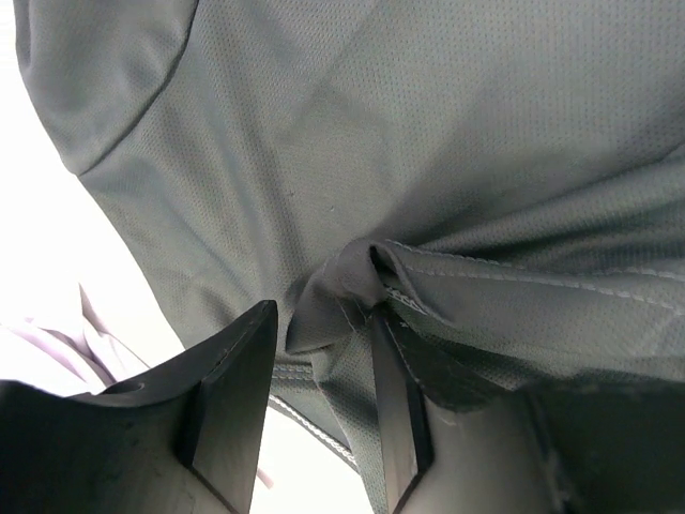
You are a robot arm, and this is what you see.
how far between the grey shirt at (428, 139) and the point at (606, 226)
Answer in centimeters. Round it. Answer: about 5 cm
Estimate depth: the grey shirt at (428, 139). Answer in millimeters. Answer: about 117 mm
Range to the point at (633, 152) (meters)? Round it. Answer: about 0.10 m
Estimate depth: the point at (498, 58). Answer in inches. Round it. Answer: about 4 in
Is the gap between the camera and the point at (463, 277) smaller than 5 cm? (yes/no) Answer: no
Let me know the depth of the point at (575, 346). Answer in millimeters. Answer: about 110 mm
